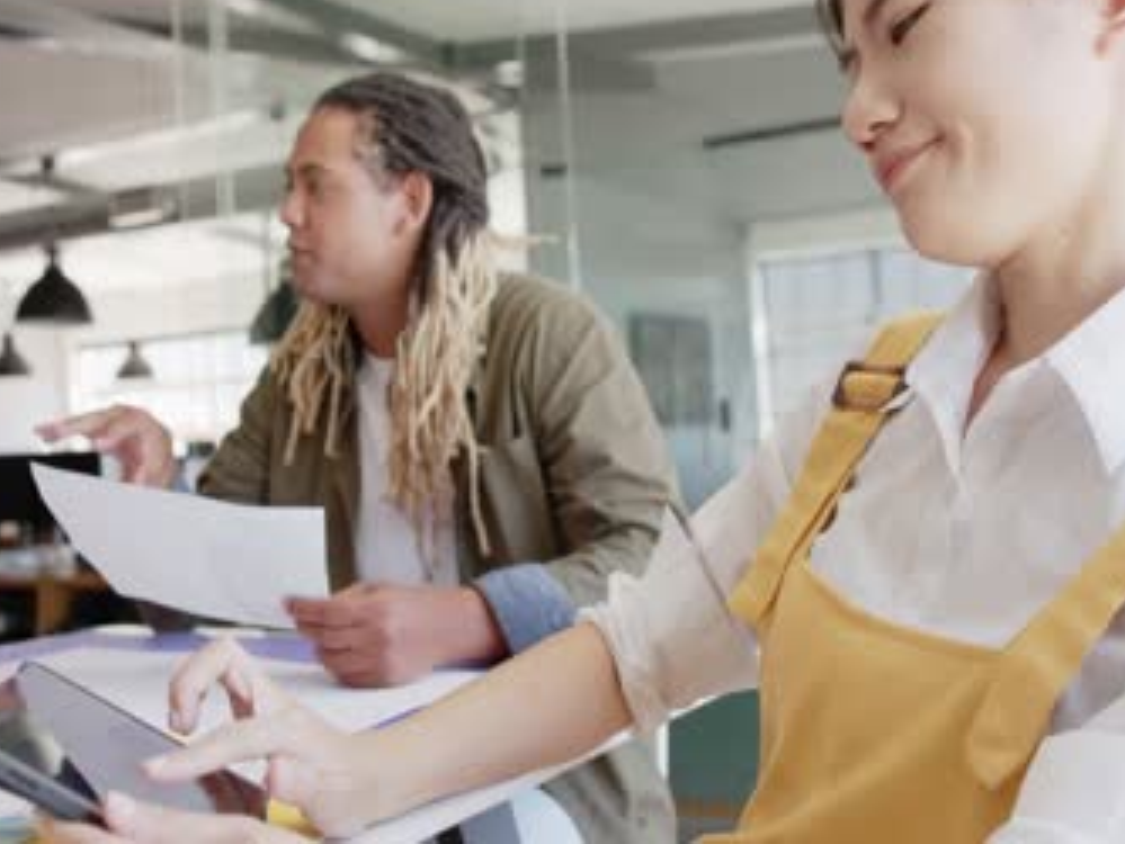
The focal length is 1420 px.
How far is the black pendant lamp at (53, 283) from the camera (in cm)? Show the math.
Edge pixels: (53, 243), (53, 325)
Actual span ≈ 30.0 cm
Span in pixels = 325 - 243 = 82 px
Depth = focal length · actual span / span in pixels = 1420 · 30.0 / 82 = 519.5 cm
